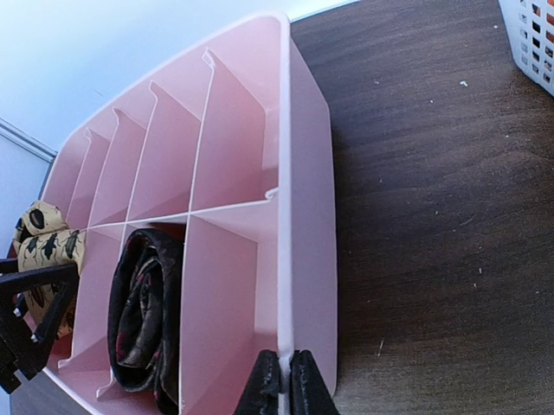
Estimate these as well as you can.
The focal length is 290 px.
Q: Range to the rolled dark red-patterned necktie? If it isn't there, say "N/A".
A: 139 mm.
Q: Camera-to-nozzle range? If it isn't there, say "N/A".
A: N/A
